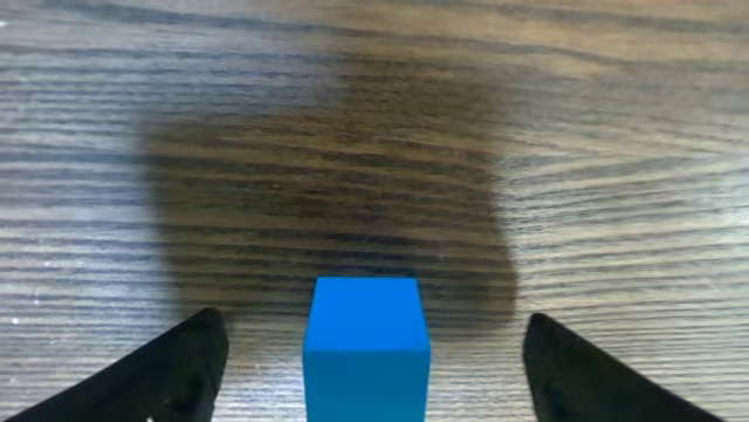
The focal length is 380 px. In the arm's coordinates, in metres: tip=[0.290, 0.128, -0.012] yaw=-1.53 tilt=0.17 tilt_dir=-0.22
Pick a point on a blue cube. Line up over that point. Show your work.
Blue cube: pixel (368, 351)
Spot straight below the gripper: (373, 332)
Gap right in the image ≈ -0.002 m
Gap up in the image ≈ 0.012 m (as if seen from straight overhead; perspective puts the point's pixel below the landing spot)
Image right, in the arm's axes = (cos(yaw), sin(yaw)) = (cos(-1.53), sin(-1.53)) = (0.041, -0.999)
Image up, in the arm's axes = (-sin(yaw), cos(yaw)) = (0.999, 0.041)
Move = gap right * image right + gap up * image up = -0.002 * (0.041, -0.999) + 0.012 * (0.999, 0.041) = (0.012, 0.002) m
Target = tip + move = (0.290, 0.128) + (0.012, 0.002) = (0.302, 0.130) m
Length of the move = sqrt(0.012^2 + 0.002^2) = 0.012 m
Lined up already (within 0.02 m)? 0.012 < 0.02, so yes
